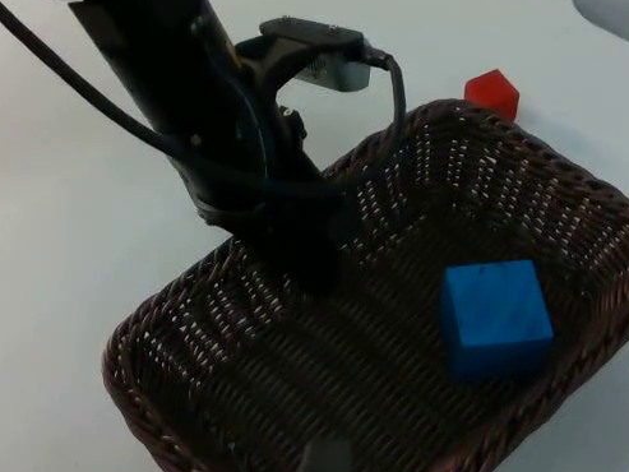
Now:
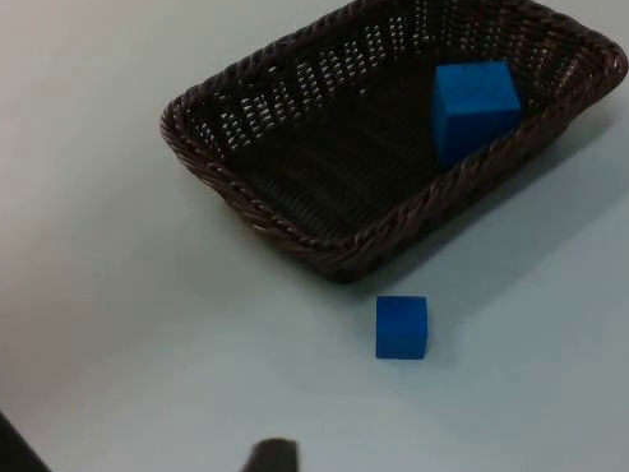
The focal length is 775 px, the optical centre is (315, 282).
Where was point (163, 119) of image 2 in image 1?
[106, 360]
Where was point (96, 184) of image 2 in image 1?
[32, 400]
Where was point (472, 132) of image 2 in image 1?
[492, 357]
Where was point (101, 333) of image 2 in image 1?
out of view
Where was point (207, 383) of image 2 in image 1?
out of view
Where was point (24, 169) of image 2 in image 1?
out of view
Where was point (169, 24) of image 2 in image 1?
[118, 141]
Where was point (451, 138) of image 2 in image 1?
[465, 362]
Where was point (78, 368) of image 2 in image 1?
out of view
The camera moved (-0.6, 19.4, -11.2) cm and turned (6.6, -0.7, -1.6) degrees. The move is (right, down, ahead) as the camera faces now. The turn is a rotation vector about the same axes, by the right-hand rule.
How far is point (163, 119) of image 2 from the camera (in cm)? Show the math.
Same point in image 1: (106, 360)
Lens distortion: small
With the camera's turn undone = (106, 360) rotated by (-6.6, 0.7, 1.6) degrees = (109, 445)
Shift in y = 445 − 119 = 326 px
Pixels from centre = 445 − 282 = 163 px
Depth = (focal length × move down − pixels from centre × move ahead) / shift = (775 × 19.4 − 163 × (-11.2)) / 326 = (15035 − (-1825.6)) / 326 = 16860.6 / 326 = 51.7 cm
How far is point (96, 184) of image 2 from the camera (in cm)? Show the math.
Same point in image 1: (32, 400)
Lens distortion: small
With the camera's turn undone = (32, 400) rotated by (-6.6, 0.7, 1.6) degrees = (32, 485)
Shift in y = 485 − 184 = 301 px
Pixels from centre = 485 − 282 = 203 px
Depth = (focal length × move down − pixels from centre × move ahead) / shift = (775 × 19.4 − 203 × (-11.2)) / 301 = (15035 − (-2273.6)) / 301 = 17308.6 / 301 = 57.5 cm
